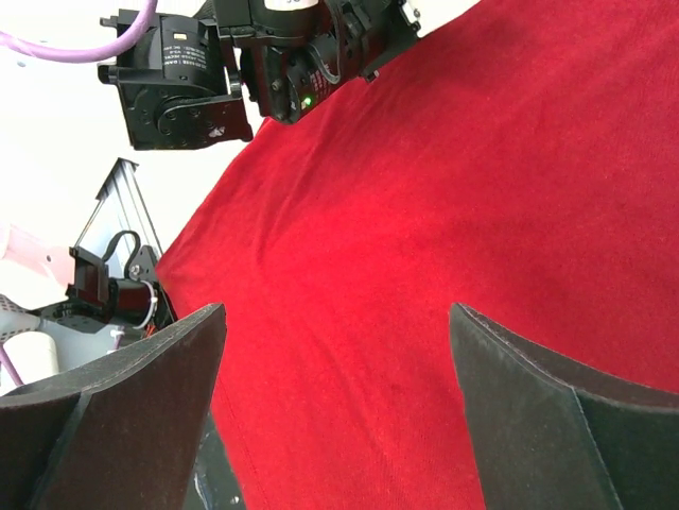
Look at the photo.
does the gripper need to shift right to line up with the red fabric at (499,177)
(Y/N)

Y.

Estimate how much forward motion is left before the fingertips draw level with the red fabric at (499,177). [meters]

0.167

